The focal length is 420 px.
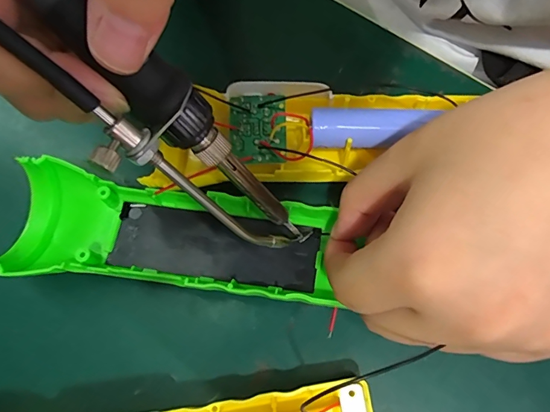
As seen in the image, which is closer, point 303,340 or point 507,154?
point 507,154

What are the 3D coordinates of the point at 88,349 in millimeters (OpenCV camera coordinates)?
(-81, 63, 191)

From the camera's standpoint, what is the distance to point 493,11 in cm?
20.6

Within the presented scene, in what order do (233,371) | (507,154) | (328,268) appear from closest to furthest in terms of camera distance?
1. (507,154)
2. (328,268)
3. (233,371)

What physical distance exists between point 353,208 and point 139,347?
11.2 centimetres

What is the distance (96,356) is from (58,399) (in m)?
0.021

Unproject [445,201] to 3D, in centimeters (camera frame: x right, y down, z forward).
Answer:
(4.6, -0.1, 10.9)

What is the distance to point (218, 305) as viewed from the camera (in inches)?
7.49

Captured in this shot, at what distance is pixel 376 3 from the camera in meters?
0.275

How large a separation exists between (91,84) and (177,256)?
90mm

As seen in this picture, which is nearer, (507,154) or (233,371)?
(507,154)

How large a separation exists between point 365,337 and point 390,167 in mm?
80

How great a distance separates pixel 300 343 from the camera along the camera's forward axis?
0.183 meters

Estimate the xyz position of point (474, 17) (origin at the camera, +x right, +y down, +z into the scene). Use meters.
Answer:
(0.106, -0.100, 0.215)

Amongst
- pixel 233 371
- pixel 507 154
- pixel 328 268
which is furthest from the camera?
pixel 233 371

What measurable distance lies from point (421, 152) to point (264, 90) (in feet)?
0.307

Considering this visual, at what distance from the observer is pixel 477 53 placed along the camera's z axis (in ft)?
0.815

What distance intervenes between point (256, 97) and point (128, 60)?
8.7 centimetres

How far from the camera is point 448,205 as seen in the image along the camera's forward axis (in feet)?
0.354

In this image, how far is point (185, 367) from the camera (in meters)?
0.183

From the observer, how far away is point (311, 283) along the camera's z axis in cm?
18.6

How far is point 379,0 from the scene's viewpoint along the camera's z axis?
0.272 m

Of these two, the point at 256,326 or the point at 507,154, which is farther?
the point at 256,326
